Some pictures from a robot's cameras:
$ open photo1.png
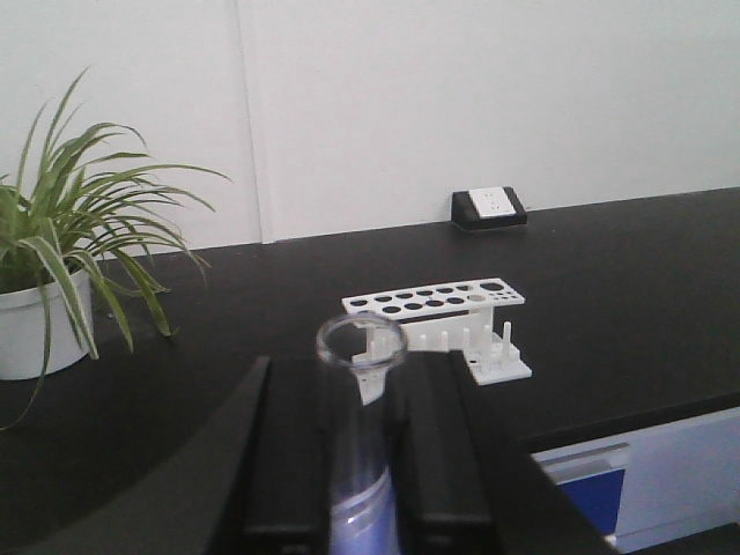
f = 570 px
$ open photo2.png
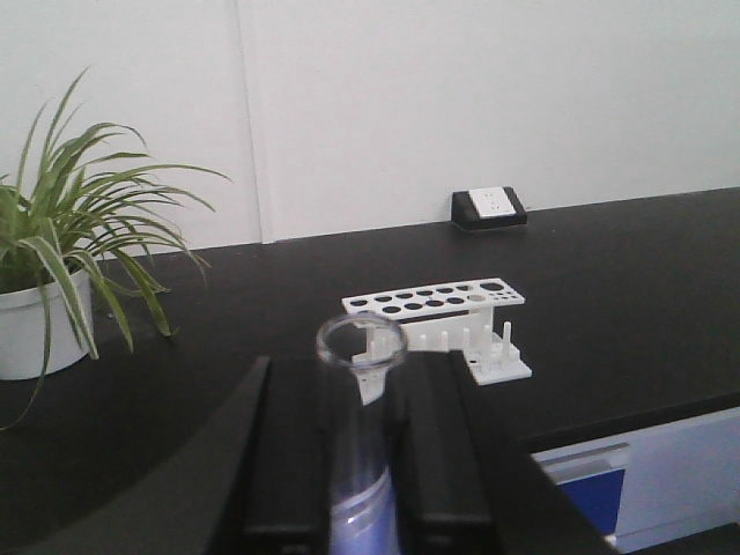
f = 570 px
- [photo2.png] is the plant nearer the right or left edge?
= left
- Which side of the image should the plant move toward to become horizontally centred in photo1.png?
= right
